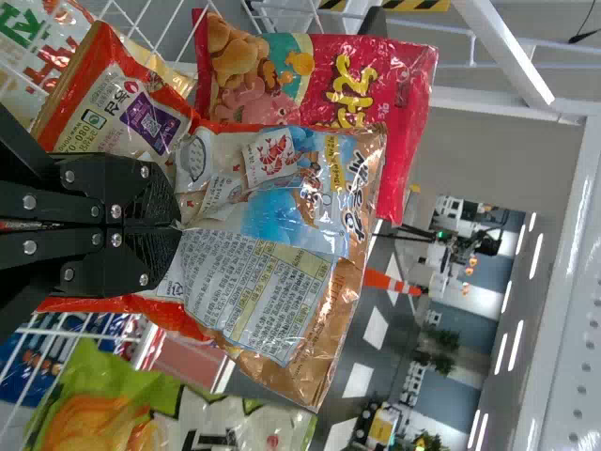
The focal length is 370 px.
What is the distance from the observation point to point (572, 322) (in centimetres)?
27.4

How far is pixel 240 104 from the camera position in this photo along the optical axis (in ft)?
1.141

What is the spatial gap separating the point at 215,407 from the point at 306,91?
293 mm

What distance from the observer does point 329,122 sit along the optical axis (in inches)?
13.87

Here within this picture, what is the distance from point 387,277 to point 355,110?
13.717 feet

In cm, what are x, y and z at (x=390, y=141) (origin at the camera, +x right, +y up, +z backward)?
(8.3, 8.0, -36.0)

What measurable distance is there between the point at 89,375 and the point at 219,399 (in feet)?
0.371

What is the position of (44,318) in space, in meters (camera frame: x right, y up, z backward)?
(-0.255, -0.094, -0.359)

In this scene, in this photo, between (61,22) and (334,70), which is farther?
(61,22)

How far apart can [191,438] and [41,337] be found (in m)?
0.184

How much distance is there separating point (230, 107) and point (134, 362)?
27.4 centimetres

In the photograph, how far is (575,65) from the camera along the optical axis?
1265 millimetres

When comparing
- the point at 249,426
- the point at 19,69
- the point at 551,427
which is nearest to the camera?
the point at 551,427

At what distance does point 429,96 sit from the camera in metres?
0.369

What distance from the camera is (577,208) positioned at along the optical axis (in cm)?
30.2

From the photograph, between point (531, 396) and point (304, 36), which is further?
point (304, 36)

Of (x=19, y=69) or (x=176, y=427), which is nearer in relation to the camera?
(x=176, y=427)

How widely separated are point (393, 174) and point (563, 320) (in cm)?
18.6

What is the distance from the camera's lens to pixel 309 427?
314 mm

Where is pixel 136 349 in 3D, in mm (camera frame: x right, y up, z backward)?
(-176, -133, -384)

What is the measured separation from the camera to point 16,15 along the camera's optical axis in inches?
15.54

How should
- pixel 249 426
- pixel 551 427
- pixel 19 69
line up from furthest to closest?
pixel 19 69, pixel 249 426, pixel 551 427

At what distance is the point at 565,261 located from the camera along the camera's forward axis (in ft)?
0.953
